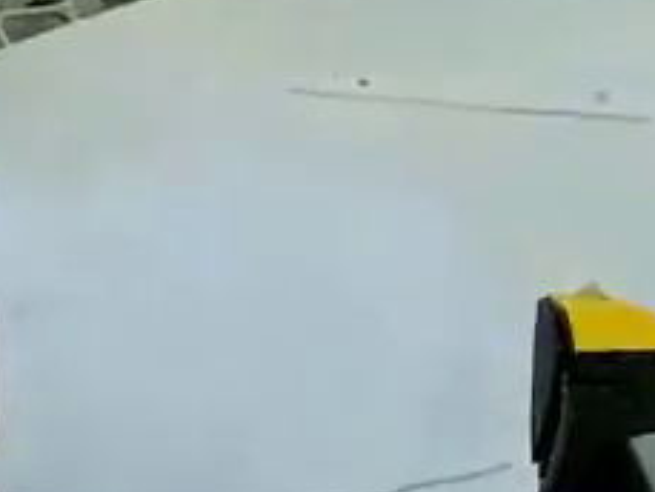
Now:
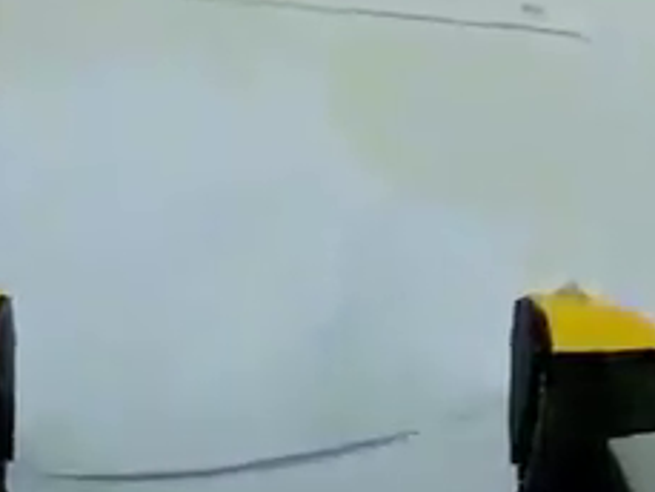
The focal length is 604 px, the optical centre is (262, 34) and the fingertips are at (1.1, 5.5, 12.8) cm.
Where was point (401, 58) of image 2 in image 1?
[483, 146]
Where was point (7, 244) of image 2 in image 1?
[125, 323]
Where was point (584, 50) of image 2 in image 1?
[652, 120]
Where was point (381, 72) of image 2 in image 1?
[466, 161]
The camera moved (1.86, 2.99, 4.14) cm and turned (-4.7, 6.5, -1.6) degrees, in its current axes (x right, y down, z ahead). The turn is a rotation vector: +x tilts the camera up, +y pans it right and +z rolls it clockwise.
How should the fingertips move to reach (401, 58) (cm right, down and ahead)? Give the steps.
In image 1: (483, 146)
Lens distortion: too large to triangulate
Estimated depth ~ 31.8 cm
Right of the camera ~ 7.5 cm
Down from the camera ~ 1.3 cm
From the fingertips = (right, down, depth) - fingertips = (7.5, 1.3, 31.8) - (1.1, 5.5, 12.8) = (6.4, -4.2, 19.0) cm
Is that point where the fingertips would close? no
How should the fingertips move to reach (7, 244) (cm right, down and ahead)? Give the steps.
In image 1: (125, 323)
Lens distortion: too large to triangulate
Estimated depth ~ 17.6 cm
Right of the camera ~ -8.3 cm
Down from the camera ~ 6.9 cm
From the fingertips = (right, down, depth) - fingertips = (-8.3, 6.9, 17.6) - (1.1, 5.5, 12.8) = (-9.4, 1.4, 4.8) cm
Is that point where the fingertips would close? no
